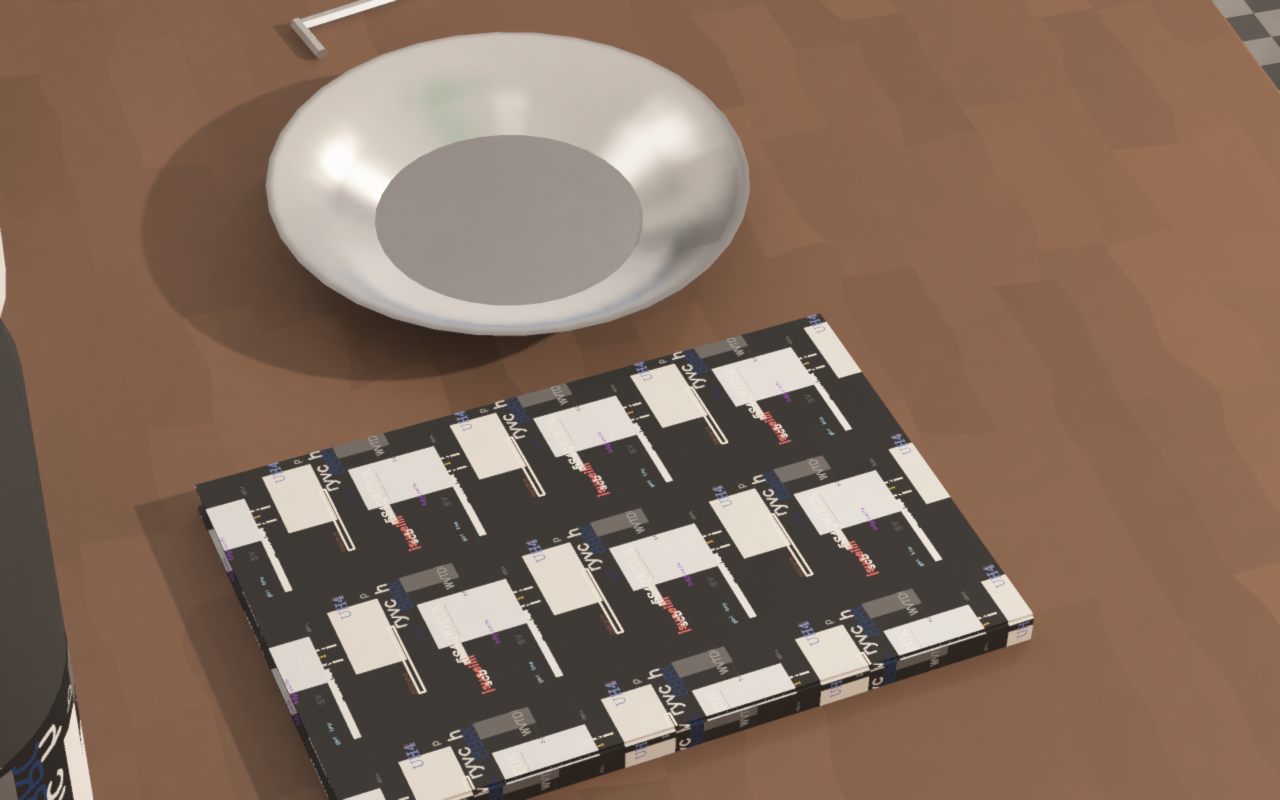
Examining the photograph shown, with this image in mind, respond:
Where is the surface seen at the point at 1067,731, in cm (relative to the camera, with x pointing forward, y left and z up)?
(83.4, -11.8, -9.2)

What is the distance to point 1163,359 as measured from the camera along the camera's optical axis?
94.7 centimetres

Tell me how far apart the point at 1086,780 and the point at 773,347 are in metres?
0.18

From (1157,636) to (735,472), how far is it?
0.13 m

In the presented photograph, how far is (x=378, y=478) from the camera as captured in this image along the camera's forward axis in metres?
0.89

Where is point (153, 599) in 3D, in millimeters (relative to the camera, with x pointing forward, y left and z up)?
(864, 140, -57)

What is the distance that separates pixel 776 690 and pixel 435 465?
131 mm

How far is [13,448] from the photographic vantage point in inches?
22.90

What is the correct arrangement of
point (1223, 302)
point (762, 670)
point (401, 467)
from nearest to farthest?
1. point (762, 670)
2. point (401, 467)
3. point (1223, 302)

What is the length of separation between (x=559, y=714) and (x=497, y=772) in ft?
0.09

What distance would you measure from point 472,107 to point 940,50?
171 mm

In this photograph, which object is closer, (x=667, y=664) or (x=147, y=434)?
(x=667, y=664)

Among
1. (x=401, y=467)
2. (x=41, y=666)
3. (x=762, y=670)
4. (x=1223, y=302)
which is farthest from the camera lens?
(x=1223, y=302)

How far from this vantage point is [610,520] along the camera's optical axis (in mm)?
877

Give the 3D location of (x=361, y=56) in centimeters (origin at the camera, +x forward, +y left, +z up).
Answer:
(105.6, 9.8, 12.0)

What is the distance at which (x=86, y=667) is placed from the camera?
2.770 feet

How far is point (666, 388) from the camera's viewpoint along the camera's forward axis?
0.92 m

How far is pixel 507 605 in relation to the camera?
2.793 feet

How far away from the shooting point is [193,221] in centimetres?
98.8

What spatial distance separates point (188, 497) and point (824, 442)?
0.19 m

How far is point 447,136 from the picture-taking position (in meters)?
1.01

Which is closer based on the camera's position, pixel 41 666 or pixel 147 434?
pixel 41 666
